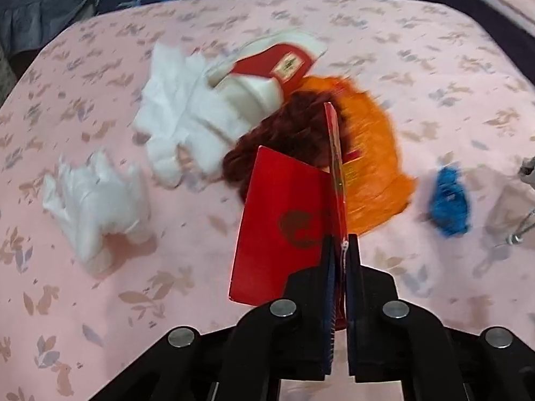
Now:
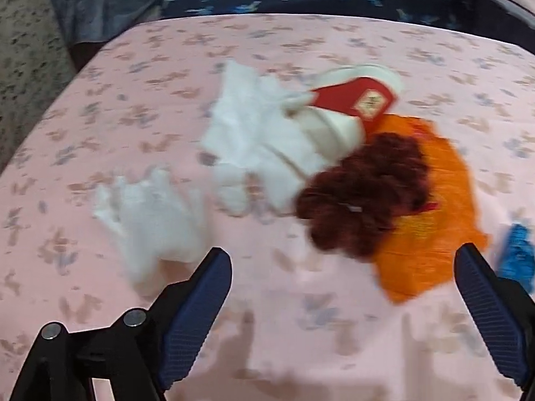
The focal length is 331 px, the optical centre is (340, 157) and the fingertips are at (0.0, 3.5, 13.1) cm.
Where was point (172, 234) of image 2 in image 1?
[113, 210]
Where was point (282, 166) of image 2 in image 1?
[209, 135]
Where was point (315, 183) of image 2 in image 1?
[239, 145]
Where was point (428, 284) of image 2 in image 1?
[359, 230]
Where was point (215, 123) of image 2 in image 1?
[146, 103]
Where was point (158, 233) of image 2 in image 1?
[101, 211]
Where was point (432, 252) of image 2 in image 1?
[358, 198]
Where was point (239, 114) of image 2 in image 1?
[168, 92]
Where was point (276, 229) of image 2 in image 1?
[208, 195]
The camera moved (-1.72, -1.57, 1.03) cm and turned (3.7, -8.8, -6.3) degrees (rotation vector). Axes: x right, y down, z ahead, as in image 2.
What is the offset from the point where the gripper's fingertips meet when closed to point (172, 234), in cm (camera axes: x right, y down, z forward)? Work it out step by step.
Same point in image 1: (113, 210)
Lens distortion: too large to triangulate
Depth ≈ 15.4 cm
Right of the camera ≈ -8.8 cm
Down from the camera ≈ 4.1 cm
From the fingertips = (right, down, depth) - fingertips = (-8.8, 4.1, 15.4) - (0.0, 3.5, 13.1) = (-8.8, 0.6, 2.3) cm
If I closed now, would that point be between the fingertips? no
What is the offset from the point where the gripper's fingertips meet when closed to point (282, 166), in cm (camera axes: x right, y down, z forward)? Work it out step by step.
Same point in image 1: (209, 135)
Lens distortion: too large to triangulate
Depth ≈ 22.0 cm
Right of the camera = (x - centre x) × depth / focal length = (282 - 340) × 22.0 / 331 = -3.9 cm
Down from the camera = (y - centre y) × depth / focal length = (166 - 157) × 22.0 / 331 = 0.6 cm
From the fingertips = (right, down, depth) - fingertips = (-3.9, 0.6, 22.0) - (0.0, 3.5, 13.1) = (-3.9, -2.9, 8.9) cm
If I closed now, would that point be between the fingertips? no
